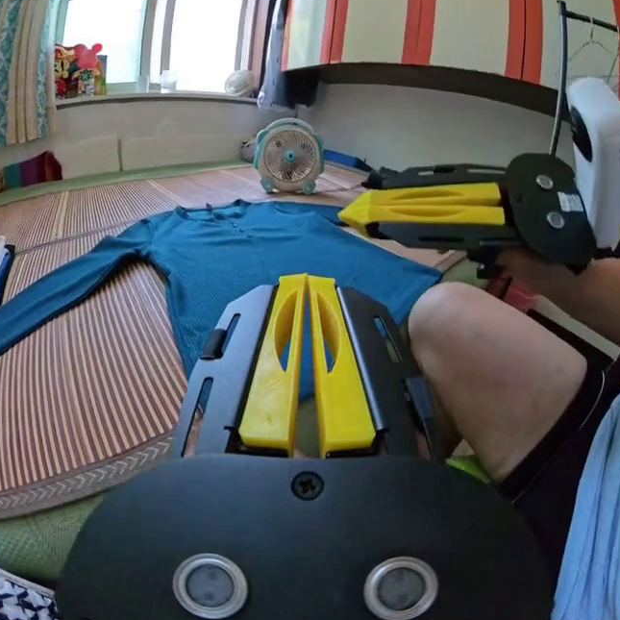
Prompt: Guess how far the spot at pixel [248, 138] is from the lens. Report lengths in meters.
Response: 1.806 meters

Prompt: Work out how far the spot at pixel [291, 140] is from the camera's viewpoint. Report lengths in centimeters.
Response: 101.0 centimeters

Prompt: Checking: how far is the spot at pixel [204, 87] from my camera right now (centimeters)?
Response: 153.9 centimeters

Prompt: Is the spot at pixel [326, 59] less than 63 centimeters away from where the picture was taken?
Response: No

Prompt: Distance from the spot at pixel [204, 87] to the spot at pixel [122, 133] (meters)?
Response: 0.799 meters

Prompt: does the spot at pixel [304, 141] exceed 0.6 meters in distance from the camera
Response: Yes

